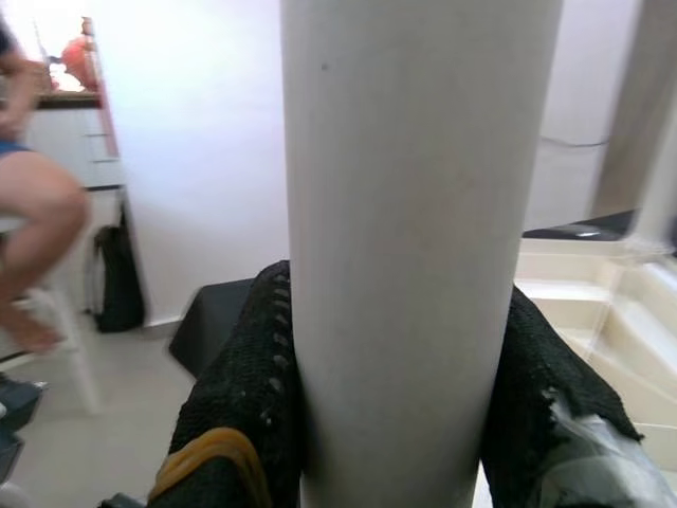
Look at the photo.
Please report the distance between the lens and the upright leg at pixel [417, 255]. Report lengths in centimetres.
Depth: 5.2 centimetres.
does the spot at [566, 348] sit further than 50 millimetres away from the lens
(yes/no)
Yes
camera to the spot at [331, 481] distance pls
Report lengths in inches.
It's about 2.7 inches away.
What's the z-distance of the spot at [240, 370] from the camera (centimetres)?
Looks like 6.0 centimetres.
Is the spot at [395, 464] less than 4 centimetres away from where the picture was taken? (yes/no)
No
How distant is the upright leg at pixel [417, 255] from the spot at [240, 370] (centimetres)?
About 3.0 centimetres.
